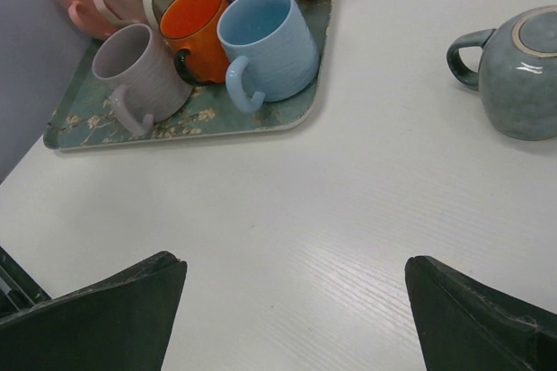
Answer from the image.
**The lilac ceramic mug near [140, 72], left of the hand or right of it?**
left

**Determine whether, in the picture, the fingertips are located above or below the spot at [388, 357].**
Above

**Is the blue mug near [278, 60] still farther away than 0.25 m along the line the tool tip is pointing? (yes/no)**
Yes

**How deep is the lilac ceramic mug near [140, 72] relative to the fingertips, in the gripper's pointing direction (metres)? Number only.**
0.343

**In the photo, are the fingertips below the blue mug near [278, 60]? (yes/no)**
Yes

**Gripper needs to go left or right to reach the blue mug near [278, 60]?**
left

